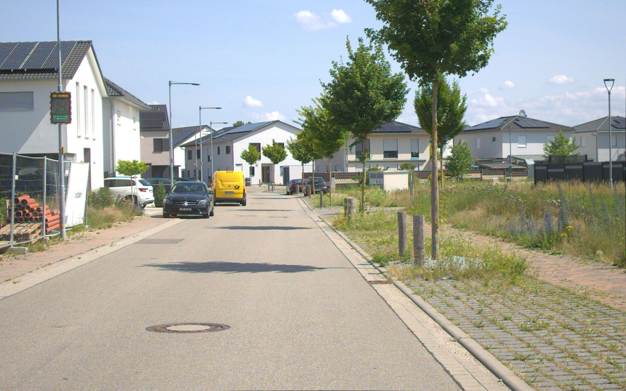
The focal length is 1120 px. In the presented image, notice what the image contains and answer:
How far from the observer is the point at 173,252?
22659mm

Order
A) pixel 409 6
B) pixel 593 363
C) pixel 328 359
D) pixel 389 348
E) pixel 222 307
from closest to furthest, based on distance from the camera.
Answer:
pixel 593 363, pixel 328 359, pixel 389 348, pixel 222 307, pixel 409 6

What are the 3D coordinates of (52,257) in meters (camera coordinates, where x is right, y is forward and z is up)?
(-4.82, 20.88, -1.22)

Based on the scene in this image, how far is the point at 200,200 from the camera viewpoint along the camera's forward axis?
4354 centimetres

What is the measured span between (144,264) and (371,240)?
7.77m

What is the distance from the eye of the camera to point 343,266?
1946 cm

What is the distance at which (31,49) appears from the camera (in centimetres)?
4740

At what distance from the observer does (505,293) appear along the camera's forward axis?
46.0ft

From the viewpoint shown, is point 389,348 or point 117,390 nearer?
point 117,390

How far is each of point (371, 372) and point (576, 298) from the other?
5.10 meters

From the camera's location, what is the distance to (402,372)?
8.84 meters

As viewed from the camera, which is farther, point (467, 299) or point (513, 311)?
point (467, 299)

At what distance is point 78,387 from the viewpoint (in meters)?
8.18

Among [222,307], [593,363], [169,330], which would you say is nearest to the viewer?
[593,363]

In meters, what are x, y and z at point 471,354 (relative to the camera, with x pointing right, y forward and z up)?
(1.40, 9.71, -1.41)

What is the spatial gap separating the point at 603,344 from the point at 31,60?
39401 millimetres

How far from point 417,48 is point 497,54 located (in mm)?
1370

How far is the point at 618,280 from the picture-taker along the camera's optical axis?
49.0 ft

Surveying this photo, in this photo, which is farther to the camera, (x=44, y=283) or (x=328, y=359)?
(x=44, y=283)

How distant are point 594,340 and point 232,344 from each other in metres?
3.28

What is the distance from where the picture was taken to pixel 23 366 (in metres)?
9.02

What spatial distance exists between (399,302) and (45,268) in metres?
6.88

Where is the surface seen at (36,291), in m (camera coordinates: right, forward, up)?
(-3.68, 14.98, -1.33)
